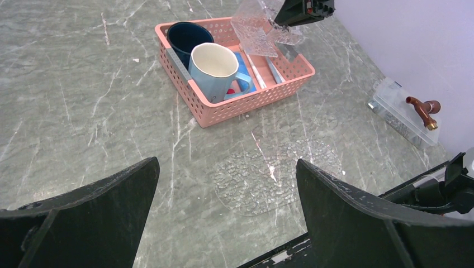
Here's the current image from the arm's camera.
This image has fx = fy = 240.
What's the forward offset of the light blue mug at 213,62 from the fingertips along the tool axis? -> About 29.1cm.
Side offset from my fingertips to the light blue mug at 213,62? -> Roughly 3.8cm left.
Is the grey strip at 178,66 to the gripper's left or to its right? -> Looks like left.
Straight-line distance, gripper fingertips to the dark blue mug at 188,34? -> Approximately 41.2cm.
What's the distance from the claw tips to the pink basket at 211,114? -> 28.4cm away.
How much does the wrist need to advance for the fingertips to be even with the grey strip at 178,66? -> Estimated 27.4cm.
